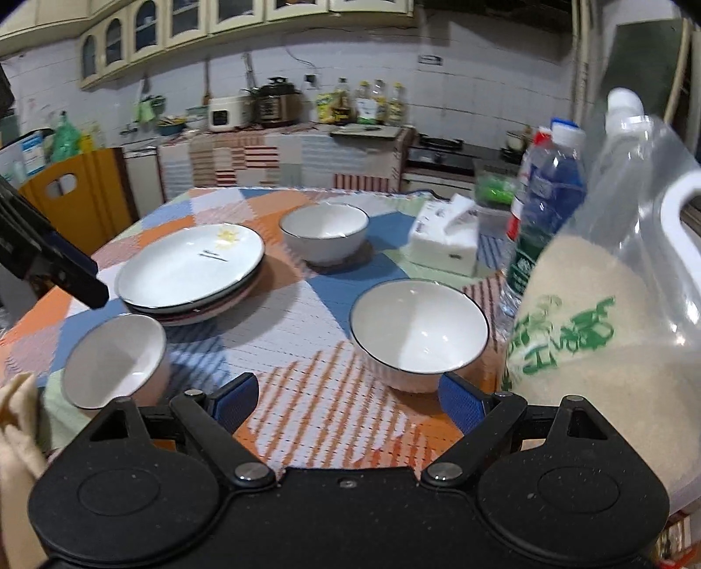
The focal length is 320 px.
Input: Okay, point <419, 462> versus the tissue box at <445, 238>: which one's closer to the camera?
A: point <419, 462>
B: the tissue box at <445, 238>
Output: A
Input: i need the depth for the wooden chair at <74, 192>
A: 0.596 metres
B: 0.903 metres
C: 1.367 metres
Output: A
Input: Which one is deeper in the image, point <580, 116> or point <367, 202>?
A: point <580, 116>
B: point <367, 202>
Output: A
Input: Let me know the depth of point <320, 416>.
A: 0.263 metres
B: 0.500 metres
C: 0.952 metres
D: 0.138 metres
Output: A
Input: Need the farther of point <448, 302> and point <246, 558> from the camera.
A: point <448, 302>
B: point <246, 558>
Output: A
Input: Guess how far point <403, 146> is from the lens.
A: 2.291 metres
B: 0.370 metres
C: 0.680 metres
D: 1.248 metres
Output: D
